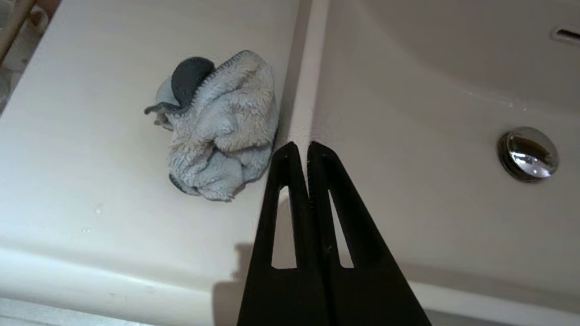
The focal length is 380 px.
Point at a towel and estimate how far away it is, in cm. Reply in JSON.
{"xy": [220, 127], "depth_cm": 24.6}
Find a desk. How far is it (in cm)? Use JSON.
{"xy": [91, 46], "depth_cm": 33.5}
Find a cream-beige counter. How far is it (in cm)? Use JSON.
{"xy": [91, 132], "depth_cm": 30.4}
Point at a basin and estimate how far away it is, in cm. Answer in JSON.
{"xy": [420, 103], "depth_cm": 42.0}
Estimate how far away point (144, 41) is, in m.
0.346
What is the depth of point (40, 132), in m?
0.297
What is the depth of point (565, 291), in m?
0.364
